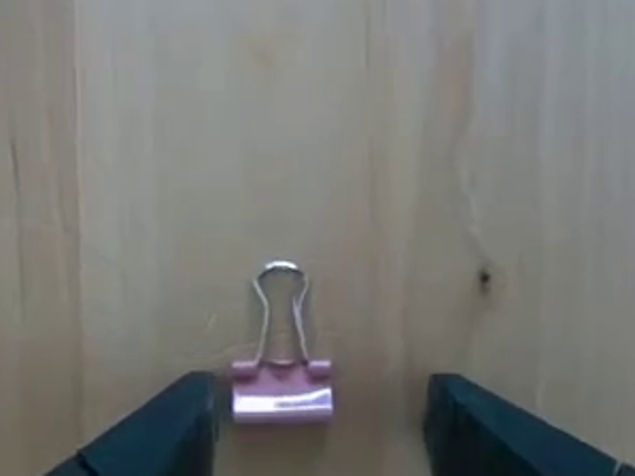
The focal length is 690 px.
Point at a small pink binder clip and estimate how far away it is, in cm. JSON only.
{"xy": [285, 387], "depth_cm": 11.1}
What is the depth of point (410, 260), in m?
0.112
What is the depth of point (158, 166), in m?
0.114
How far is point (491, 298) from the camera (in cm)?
11.1
